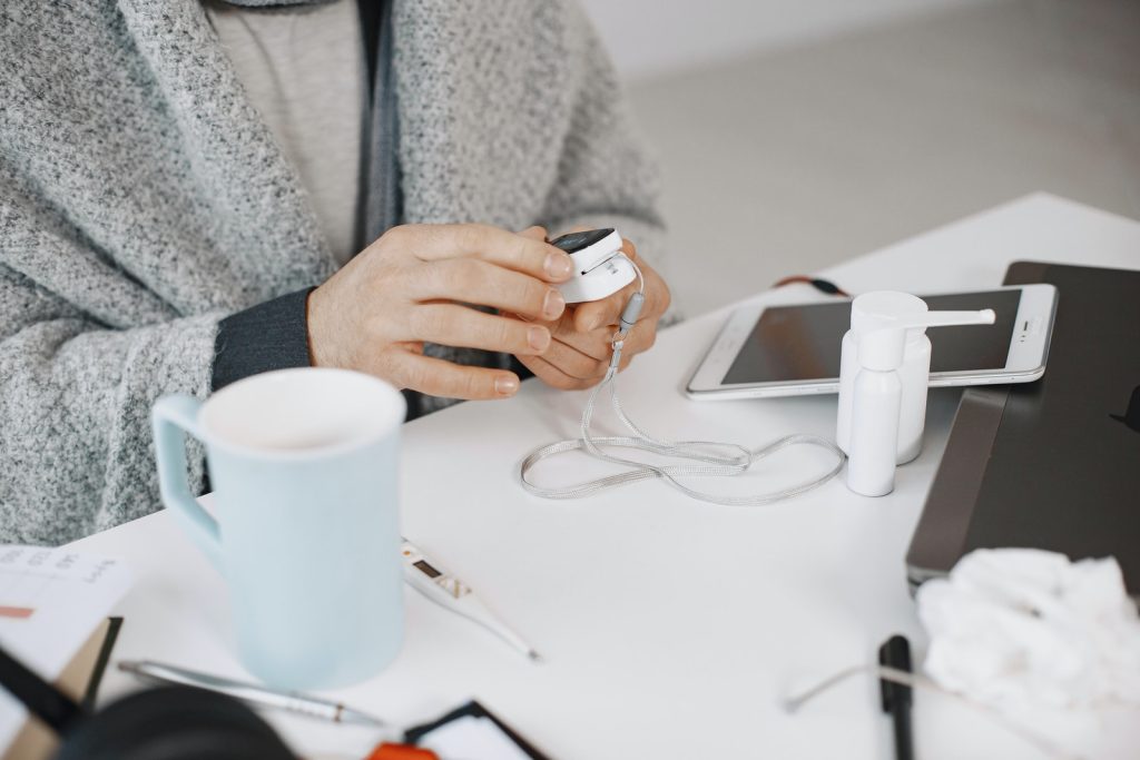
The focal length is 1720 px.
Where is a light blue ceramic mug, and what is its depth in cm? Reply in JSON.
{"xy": [296, 517], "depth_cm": 67.4}
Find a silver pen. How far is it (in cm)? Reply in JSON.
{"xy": [248, 692], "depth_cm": 71.4}
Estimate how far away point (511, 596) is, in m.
0.78
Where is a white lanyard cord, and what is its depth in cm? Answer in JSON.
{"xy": [678, 450], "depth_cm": 88.8}
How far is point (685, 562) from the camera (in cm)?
79.9
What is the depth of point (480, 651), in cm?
74.7
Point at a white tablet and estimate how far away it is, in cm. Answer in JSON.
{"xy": [823, 326], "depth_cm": 97.4}
